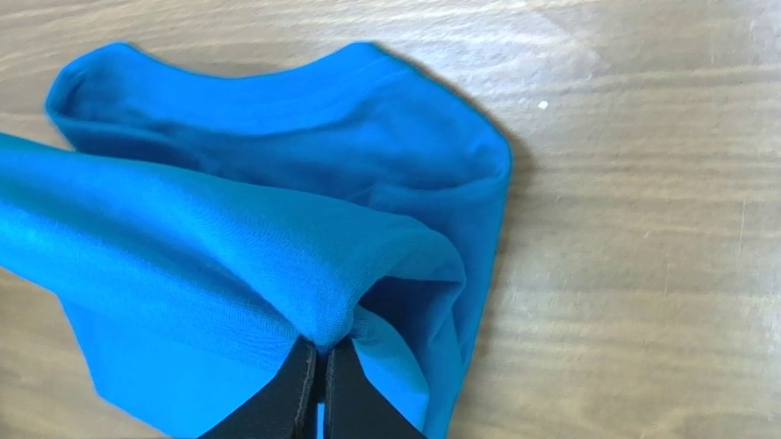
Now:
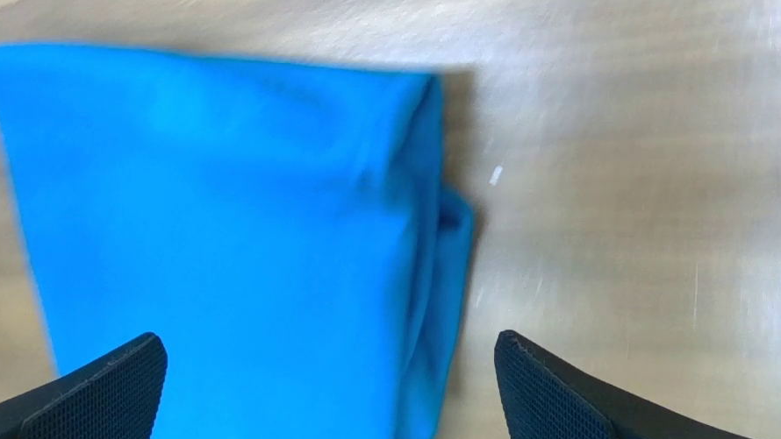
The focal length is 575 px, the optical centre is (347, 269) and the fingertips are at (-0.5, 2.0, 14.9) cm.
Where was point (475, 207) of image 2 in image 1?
[515, 143]
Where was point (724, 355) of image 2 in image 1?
[761, 296]
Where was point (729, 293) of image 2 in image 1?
[775, 231]
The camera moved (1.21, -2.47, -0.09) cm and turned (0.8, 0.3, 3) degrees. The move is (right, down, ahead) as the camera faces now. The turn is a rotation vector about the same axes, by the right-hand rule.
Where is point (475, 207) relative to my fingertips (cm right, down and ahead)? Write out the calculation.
In image 1: (515, 143)
Lens distortion: small
Without the rotation = (515, 143) rotated by (-0.8, -0.3, -3) degrees = (505, 143)
Parallax in y = 143 − 207 = -64 px
Pixels from centre = 143 − 269 = -126 px
Depth = (focal length × move down − pixels from centre × move ahead) / parallax = (575 × (-2.47) − (-126) × (-0.09)) / (-64) = (-1420.25 − 11.34) / (-64) = -1431.59 / (-64) = 22.4 cm
Right of the camera = (x − centre x) × depth / focal length = (475 − 347) × 22.4 / 575 = 5.0 cm
Down from the camera = (y − centre y) × depth / focal length = (207 − 269) × 22.4 / 575 = -2.4 cm
Offset = (right, down, depth) − fingertips = (5.0, -2.4, 22.4) − (-0.5, 2.0, 14.9) = (5.5, -4.4, 7.5) cm
Between the fingers? no
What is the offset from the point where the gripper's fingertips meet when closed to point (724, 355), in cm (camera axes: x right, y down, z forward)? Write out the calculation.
In image 1: (761, 296)
Lens distortion: small
Without the rotation = (761, 296) rotated by (-0.8, -0.3, -3) degrees = (758, 282)
Parallax in y = 282 − 355 = -73 px
Pixels from centre = 282 − 269 = 13 px
Depth = (focal length × move down − pixels from centre × move ahead) / parallax = (575 × (-2.47) − 13 × (-0.09)) / (-73) = (-1420.25 − (-1.17)) / (-73) = -1419.08 / (-73) = 19.4 cm
Right of the camera = (x − centre x) × depth / focal length = (724 − 347) × 19.4 / 575 = 12.7 cm
Down from the camera = (y − centre y) × depth / focal length = (355 − 269) × 19.4 / 575 = 2.9 cm
Offset = (right, down, depth) − fingertips = (12.7, 2.9, 19.4) − (-0.5, 2.0, 14.9) = (13.2, 0.9, 4.5) cm
Between the fingers? no
